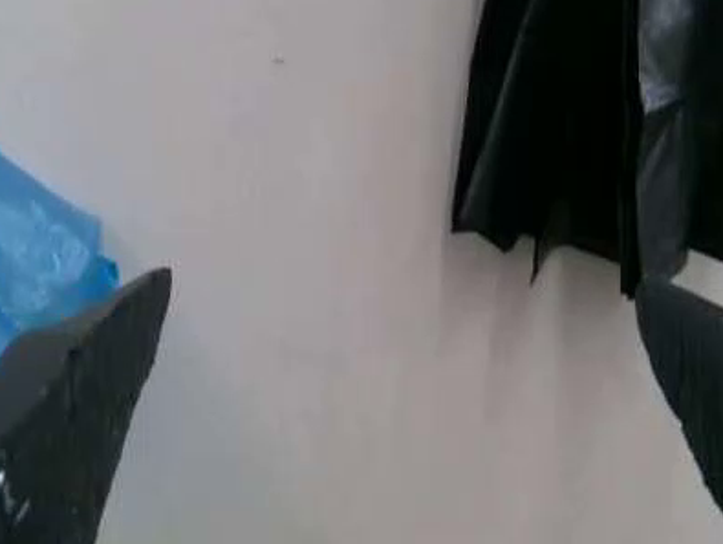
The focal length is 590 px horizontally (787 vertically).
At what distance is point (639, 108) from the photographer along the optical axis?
45.4cm

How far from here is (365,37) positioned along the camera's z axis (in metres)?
0.491

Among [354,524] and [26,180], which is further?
[354,524]

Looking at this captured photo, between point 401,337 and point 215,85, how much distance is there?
0.240 meters

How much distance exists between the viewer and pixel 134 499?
56.9cm

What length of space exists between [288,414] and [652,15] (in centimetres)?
40.0

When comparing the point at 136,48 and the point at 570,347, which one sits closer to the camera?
the point at 136,48

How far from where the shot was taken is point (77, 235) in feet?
1.580

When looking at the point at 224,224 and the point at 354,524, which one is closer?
the point at 224,224

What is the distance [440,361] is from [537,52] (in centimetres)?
23.2

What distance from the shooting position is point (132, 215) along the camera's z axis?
1.650 ft

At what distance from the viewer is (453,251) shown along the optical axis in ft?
1.810

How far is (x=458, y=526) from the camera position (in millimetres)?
630

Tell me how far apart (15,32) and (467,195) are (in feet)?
1.225

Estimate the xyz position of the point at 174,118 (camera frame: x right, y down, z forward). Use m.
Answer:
(-0.153, -0.094, 0.487)

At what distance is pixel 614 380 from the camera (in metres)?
0.612

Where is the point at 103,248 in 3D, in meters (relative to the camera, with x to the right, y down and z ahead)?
(-0.222, -0.015, 0.506)

